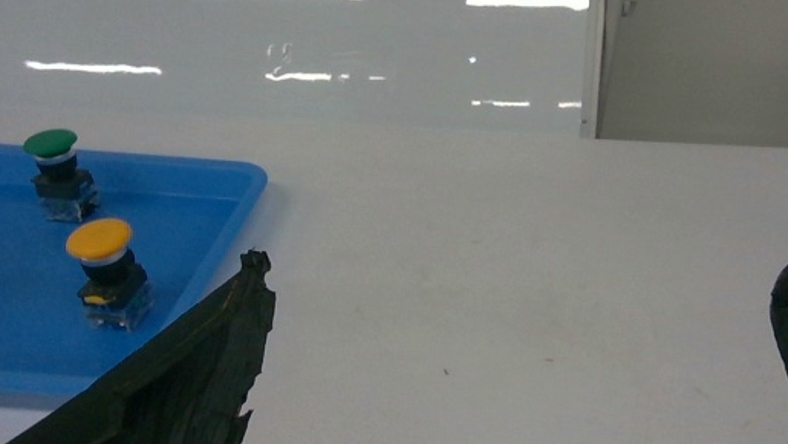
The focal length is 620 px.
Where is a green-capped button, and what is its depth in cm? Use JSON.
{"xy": [52, 143], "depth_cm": 50.3}
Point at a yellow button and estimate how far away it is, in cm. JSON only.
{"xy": [104, 236], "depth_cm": 40.6}
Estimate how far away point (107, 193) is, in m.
0.569
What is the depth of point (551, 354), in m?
0.446
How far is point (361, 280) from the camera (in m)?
0.499
